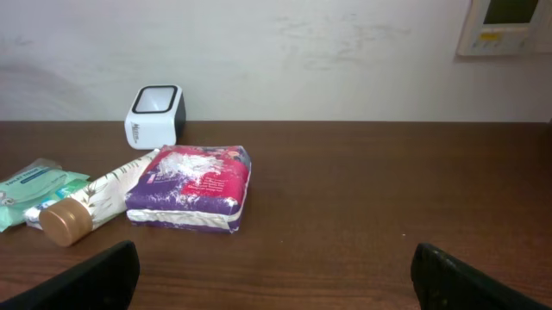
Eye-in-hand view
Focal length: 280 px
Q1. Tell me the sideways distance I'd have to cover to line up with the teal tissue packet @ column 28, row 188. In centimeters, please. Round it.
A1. 31 cm left

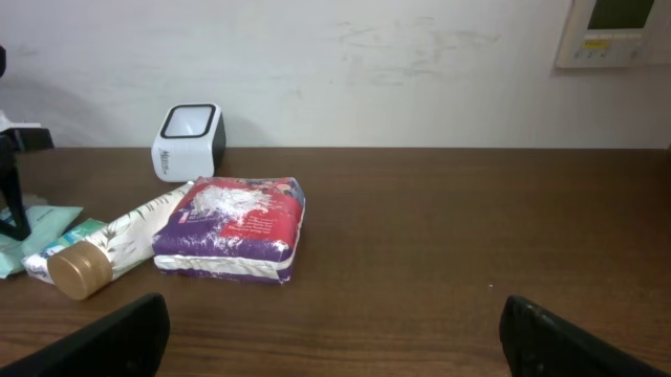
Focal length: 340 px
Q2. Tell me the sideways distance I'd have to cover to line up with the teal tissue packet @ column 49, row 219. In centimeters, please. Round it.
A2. 31 cm left

